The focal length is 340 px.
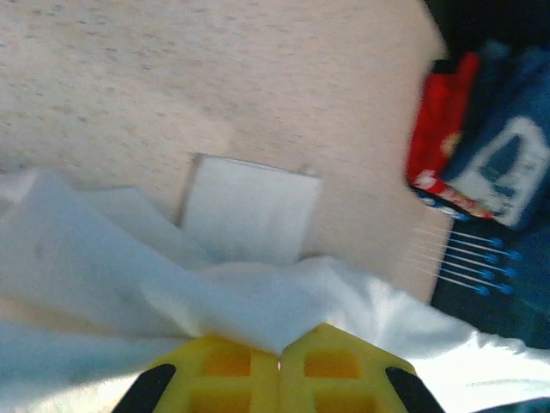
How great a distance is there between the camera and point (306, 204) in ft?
1.219

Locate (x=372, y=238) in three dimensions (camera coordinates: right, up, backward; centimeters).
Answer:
(14.6, -4.9, -50.1)

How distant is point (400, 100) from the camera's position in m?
0.479

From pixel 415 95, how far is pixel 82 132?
0.469 m

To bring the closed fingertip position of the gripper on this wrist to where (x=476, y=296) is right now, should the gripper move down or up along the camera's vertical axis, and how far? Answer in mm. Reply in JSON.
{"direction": "down", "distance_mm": 165}

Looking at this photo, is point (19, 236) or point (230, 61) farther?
point (230, 61)

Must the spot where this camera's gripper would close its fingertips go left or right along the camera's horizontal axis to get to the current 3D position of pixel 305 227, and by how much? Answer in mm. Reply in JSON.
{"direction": "right", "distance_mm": 33}

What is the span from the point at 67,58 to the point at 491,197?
1.840ft

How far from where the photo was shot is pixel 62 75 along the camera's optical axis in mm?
190

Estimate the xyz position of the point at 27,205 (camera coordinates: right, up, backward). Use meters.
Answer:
(-0.123, 0.000, -0.165)

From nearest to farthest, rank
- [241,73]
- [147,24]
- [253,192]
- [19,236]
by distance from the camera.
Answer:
[19,236]
[147,24]
[241,73]
[253,192]

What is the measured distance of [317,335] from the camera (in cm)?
7.5

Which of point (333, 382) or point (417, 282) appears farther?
point (417, 282)

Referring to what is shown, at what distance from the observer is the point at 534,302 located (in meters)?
0.665

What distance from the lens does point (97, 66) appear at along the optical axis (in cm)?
20.2

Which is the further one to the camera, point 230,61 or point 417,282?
point 417,282

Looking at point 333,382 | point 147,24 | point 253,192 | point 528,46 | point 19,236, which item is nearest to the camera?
point 333,382

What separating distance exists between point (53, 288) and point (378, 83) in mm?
413

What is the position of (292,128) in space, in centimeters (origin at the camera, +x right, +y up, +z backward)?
(1.8, 7.7, -33.3)

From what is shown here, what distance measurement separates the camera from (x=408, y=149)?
0.529 meters

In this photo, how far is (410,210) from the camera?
1.901ft

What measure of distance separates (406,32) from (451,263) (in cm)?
54.6

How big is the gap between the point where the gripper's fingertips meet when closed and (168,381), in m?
0.040

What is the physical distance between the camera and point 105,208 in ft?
0.717

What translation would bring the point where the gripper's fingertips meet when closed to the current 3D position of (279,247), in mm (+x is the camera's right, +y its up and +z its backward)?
(4, -9, -260)

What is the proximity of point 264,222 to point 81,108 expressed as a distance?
0.184 m

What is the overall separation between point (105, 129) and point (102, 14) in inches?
2.67
